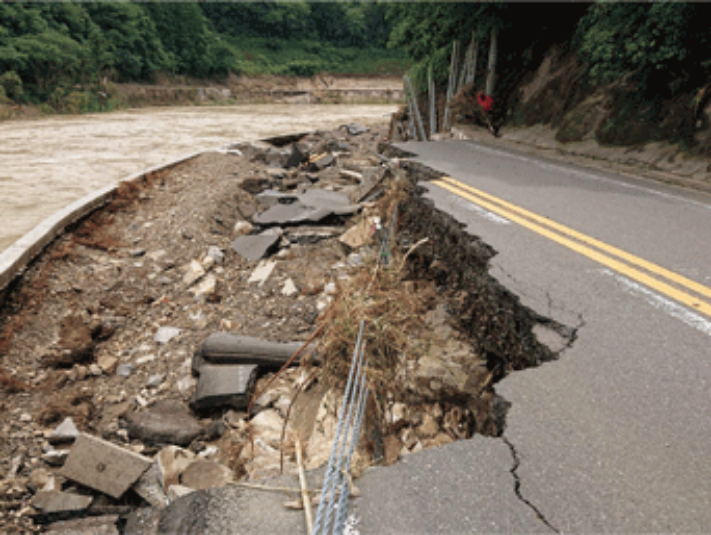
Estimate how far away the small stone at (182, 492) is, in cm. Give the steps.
Opposite edges: (169, 500), (194, 489)
Real size ≈ 16.9 cm
Size in the image = √((194 − 169)² + (500 − 489)²) = 27 px
Focal length ≈ 500 px
Depth = focal length × real size / size in the image = 500 × 16.9 / 27 = 313.0 cm
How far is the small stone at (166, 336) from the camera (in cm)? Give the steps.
Opposite edges: (155, 341), (178, 328)
Real size ≈ 26.6 cm
Size in the image = √((178 − 155)² + (341 − 328)²) = 26 px
Depth = focal length × real size / size in the image = 500 × 26.6 / 26 = 511.5 cm
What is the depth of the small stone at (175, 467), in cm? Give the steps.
Opposite edges: (167, 445), (166, 487)
Real size ≈ 27.0 cm
Size in the image = √((167 − 166)² + (487 − 445)²) = 42 px
Depth = focal length × real size / size in the image = 500 × 27.0 / 42 = 321.4 cm
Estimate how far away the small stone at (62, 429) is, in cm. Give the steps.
Opposite edges: (50, 442), (73, 420)
Real size ≈ 22.9 cm
Size in the image = √((73 − 50)² + (442 − 420)²) = 32 px
Depth = focal length × real size / size in the image = 500 × 22.9 / 32 = 357.8 cm
